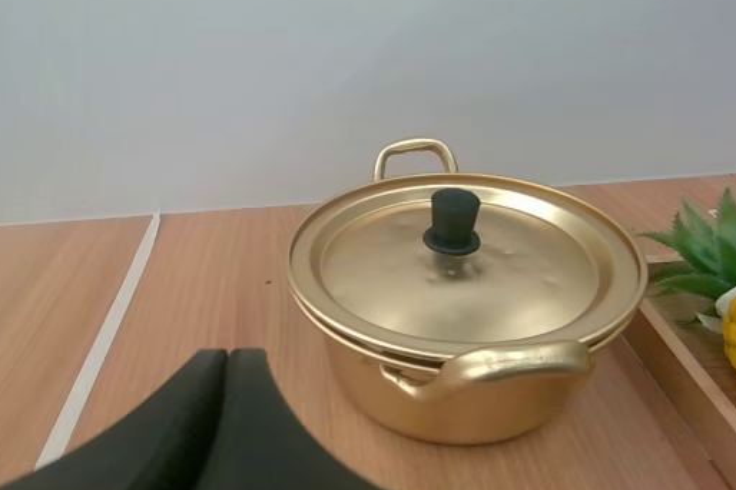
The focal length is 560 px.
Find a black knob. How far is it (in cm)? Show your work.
Pixel: (453, 219)
Opposite edges: (451, 254), (453, 188)
Size in pixels = √((453 - 451)² + (254 - 188)²) = 66 px
Real size ≈ 3.2 cm
Distance from the camera = focal length × real size / size in pixels = 560 × 3.2 / 66 = 27.2 cm
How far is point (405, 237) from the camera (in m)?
0.289
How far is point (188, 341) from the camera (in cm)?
35.3
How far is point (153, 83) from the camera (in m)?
0.445
